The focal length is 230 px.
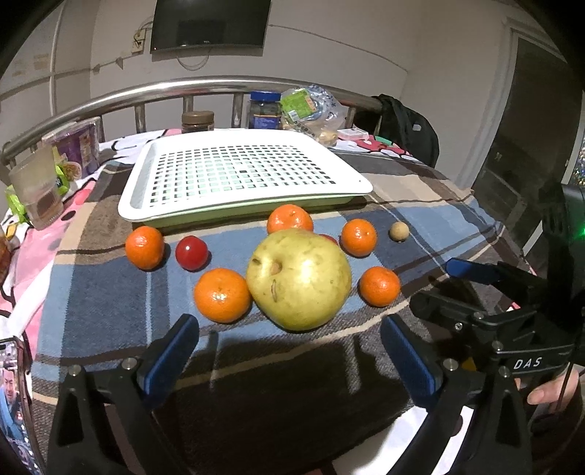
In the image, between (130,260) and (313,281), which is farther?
(130,260)

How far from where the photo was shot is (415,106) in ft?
5.075

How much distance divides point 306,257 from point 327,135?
0.461m

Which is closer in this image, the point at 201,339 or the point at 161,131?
the point at 201,339

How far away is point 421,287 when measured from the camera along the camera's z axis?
0.216m

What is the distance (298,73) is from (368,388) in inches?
73.43

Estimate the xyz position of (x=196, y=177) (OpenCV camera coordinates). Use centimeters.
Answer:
(-13.0, -10.4, 28.3)

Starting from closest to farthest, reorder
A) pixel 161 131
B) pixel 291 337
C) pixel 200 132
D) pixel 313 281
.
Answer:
1. pixel 313 281
2. pixel 291 337
3. pixel 200 132
4. pixel 161 131

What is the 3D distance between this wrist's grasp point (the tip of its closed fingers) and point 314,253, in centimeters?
3.7

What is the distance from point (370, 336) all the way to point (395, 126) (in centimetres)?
81.9

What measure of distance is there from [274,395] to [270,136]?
434 mm

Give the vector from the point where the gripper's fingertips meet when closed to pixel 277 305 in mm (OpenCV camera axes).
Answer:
(-7, -2, 3)

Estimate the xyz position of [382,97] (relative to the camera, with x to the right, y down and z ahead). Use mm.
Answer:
(361, -602, 667)

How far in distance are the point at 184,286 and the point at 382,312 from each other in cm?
17.6

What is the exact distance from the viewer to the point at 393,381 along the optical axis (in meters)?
0.140

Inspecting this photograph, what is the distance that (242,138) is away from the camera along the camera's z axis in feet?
1.277

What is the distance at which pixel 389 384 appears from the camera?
138 millimetres

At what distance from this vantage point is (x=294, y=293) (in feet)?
0.423

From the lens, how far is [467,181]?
135.3 cm

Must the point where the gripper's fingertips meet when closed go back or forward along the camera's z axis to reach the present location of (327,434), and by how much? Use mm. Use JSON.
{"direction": "back", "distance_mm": 22}

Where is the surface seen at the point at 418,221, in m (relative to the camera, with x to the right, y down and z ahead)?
(0.208, -0.048, 0.316)

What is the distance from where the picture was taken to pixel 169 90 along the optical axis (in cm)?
41.8

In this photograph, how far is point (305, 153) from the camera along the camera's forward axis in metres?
0.405

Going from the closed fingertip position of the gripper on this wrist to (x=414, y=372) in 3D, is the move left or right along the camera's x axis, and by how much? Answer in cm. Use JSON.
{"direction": "right", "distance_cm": 4.9}

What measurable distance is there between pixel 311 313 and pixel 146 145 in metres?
0.384

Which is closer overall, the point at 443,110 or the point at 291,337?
the point at 291,337

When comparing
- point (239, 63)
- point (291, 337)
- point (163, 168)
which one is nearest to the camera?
point (291, 337)
